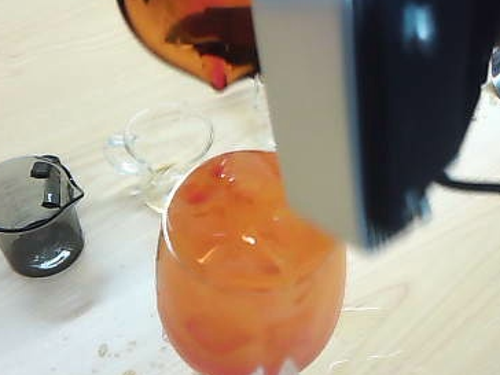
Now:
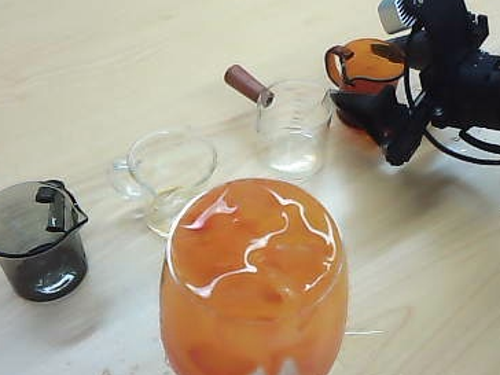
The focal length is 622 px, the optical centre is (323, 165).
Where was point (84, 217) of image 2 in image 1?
[80, 193]
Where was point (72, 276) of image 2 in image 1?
[68, 252]
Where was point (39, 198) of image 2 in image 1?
[34, 173]
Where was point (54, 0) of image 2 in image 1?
out of view
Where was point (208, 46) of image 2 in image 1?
hidden
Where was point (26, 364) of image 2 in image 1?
[23, 339]
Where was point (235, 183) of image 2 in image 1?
[232, 154]
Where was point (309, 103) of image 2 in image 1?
hidden
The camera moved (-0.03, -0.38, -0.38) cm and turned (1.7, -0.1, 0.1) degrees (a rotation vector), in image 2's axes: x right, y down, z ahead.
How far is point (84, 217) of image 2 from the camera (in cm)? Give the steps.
Match in image 1: (80, 193)
Lens distortion: small
Without the rotation = (80, 193) rotated by (-1.7, 0.1, -0.1) degrees = (81, 212)
Parallax in y = 212 - 217 = -5 px, too small to triangulate
Estimated depth ≈ 39.6 cm
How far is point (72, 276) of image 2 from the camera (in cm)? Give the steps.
Match in image 1: (68, 252)
Lens distortion: small
Without the rotation = (68, 252) rotated by (-1.7, 0.1, -0.1) degrees = (68, 271)
Parallax in y = 271 - 276 = -5 px, too small to triangulate
Estimated depth ≈ 42.2 cm
